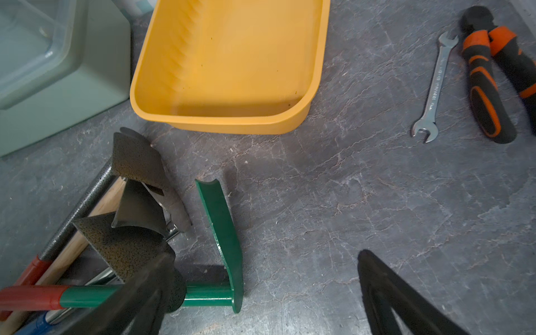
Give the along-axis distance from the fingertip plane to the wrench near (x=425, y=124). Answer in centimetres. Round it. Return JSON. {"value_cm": 15}
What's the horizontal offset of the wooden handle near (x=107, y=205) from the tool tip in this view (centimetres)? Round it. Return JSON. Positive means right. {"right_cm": -24}
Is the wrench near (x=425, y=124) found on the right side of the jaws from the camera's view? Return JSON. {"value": true}
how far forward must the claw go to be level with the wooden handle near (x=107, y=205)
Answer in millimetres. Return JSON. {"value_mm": 159}
